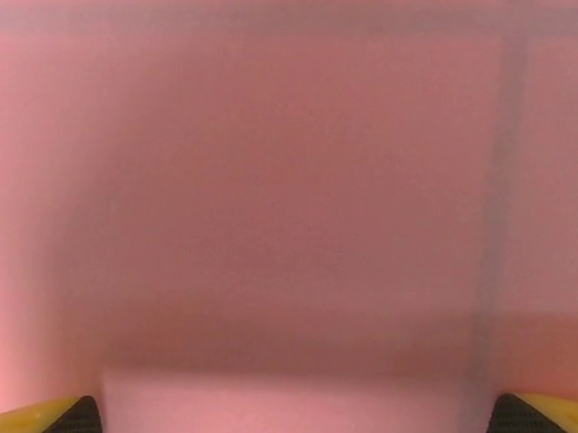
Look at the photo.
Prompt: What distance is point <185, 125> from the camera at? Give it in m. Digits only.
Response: 0.082

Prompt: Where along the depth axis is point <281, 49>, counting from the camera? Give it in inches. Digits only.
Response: 3.1

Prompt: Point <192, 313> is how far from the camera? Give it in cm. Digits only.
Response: 9.0

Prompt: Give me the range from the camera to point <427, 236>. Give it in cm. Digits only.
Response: 8.3

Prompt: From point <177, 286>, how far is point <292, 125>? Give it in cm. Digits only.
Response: 3.4

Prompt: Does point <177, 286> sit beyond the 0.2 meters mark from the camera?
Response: nope

